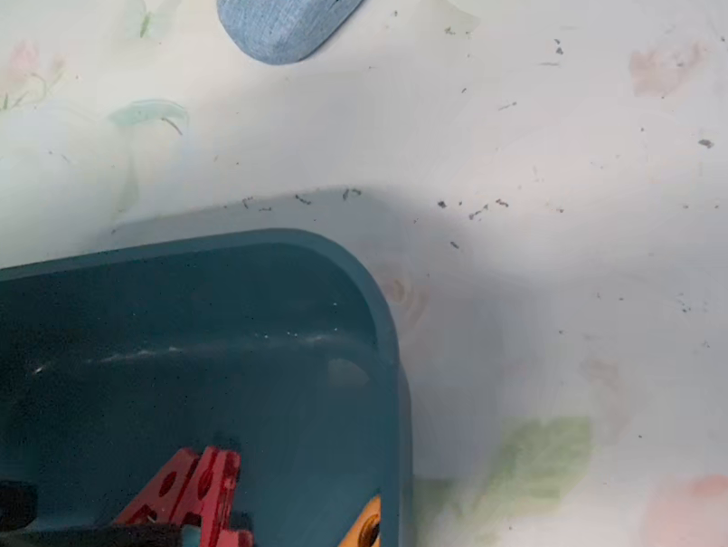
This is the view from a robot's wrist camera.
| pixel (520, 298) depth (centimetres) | 26 |
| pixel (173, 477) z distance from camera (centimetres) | 26 |
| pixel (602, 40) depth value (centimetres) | 29 |
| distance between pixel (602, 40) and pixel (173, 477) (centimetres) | 27 |
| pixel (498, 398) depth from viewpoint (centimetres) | 24 |
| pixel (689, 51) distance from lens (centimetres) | 28 |
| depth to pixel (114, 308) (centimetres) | 27 |
